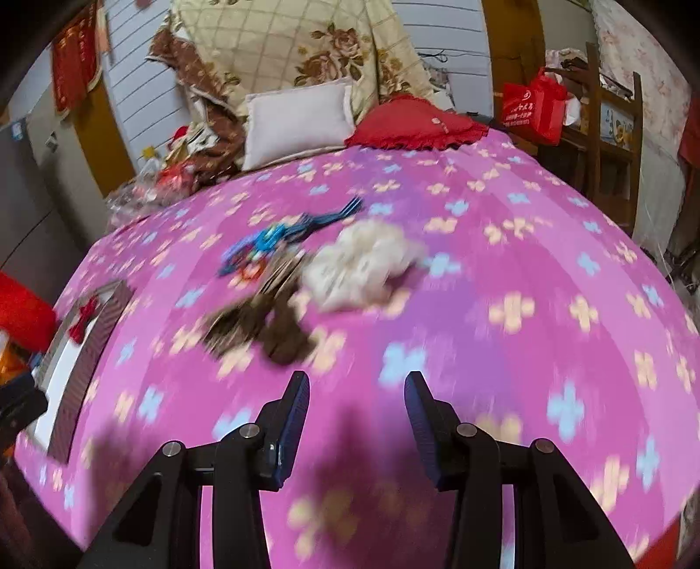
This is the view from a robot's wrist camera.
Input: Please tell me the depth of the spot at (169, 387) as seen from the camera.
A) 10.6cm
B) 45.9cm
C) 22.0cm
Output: C
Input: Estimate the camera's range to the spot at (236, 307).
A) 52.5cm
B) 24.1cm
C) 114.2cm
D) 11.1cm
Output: B
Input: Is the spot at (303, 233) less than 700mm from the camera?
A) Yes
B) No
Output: A
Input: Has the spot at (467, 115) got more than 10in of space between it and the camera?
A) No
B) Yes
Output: B
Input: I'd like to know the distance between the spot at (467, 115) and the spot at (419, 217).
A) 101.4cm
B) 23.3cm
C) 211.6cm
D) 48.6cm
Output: A
